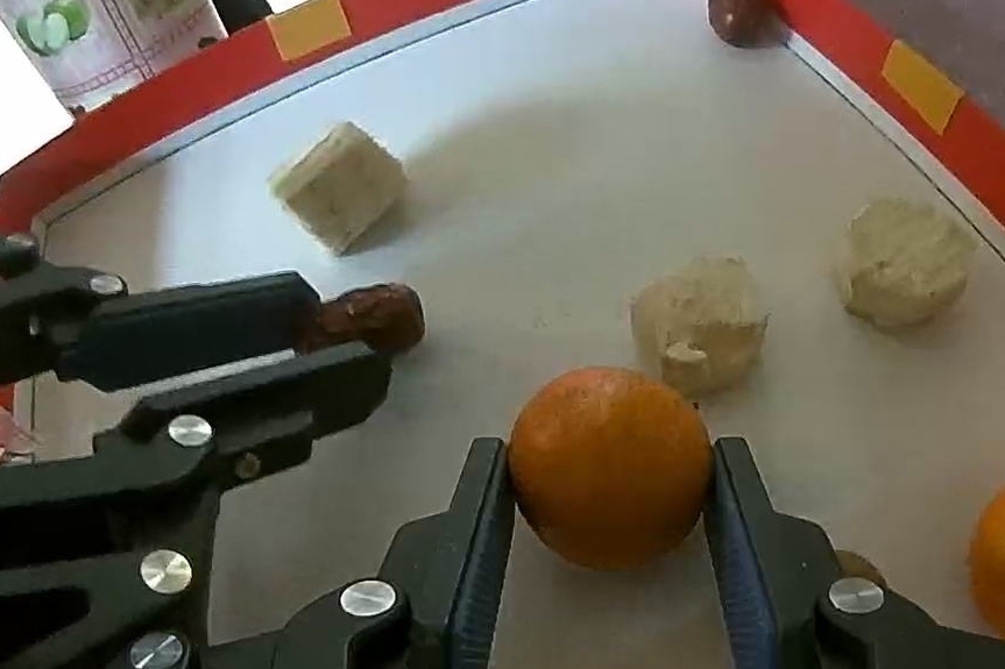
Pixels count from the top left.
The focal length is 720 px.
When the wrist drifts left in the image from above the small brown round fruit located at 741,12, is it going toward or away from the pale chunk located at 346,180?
toward
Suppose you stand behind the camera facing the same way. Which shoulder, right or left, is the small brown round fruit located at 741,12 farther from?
left
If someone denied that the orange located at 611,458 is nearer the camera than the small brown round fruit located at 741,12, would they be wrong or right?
wrong
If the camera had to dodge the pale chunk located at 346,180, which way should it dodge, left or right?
right
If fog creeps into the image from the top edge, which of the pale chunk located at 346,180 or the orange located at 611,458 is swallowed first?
the pale chunk
